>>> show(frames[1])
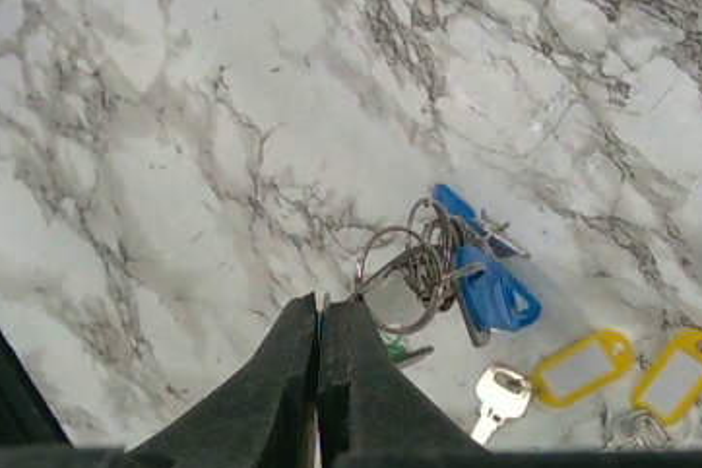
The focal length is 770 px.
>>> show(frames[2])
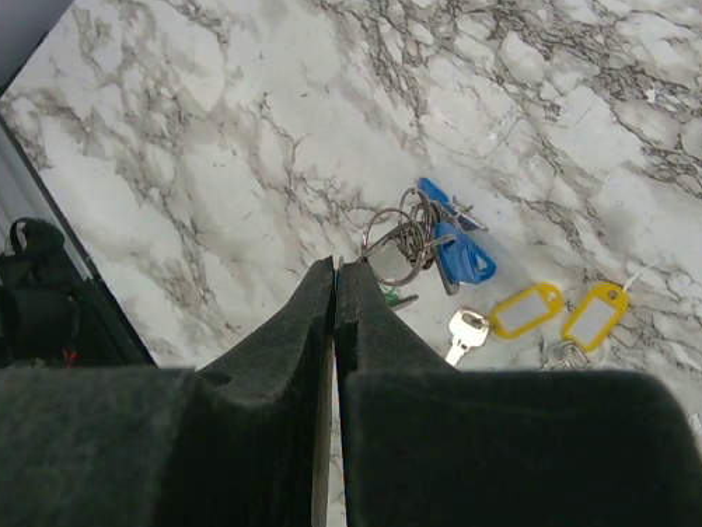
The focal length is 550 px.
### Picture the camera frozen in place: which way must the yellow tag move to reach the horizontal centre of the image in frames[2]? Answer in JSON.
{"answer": "left"}

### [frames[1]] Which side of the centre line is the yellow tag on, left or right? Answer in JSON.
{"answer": "right"}

